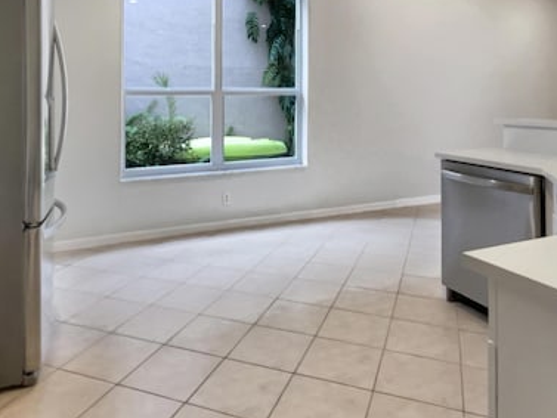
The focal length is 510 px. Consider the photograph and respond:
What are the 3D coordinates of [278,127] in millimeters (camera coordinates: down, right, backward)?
(-879, 2, -5700)

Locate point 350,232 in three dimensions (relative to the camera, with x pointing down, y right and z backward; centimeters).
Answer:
(24, 72, -508)

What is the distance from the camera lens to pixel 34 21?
6.78 feet

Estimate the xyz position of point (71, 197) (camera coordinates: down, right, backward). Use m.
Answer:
(-0.09, -1.78, -4.46)

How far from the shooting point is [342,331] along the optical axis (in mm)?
2747

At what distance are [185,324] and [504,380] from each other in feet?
7.10

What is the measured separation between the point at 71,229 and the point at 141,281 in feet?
4.04

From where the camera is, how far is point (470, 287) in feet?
9.67

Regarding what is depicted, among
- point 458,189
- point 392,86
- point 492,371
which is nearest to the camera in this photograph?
point 492,371

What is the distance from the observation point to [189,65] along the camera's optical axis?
16.8 feet

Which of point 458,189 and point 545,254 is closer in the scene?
point 545,254

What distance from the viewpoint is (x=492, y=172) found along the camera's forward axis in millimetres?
2746

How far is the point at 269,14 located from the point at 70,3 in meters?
2.04

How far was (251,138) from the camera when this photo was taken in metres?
5.56

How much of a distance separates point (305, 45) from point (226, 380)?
164 inches

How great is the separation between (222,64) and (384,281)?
2.88 meters

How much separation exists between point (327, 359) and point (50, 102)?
1737mm

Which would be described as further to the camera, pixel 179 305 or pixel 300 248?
pixel 300 248

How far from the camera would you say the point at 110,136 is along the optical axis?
461 cm

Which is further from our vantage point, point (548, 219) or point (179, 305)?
point (179, 305)

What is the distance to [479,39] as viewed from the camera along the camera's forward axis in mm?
6632

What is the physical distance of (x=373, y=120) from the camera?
6.01m

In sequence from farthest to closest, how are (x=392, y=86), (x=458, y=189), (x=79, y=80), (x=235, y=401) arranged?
(x=392, y=86)
(x=79, y=80)
(x=458, y=189)
(x=235, y=401)
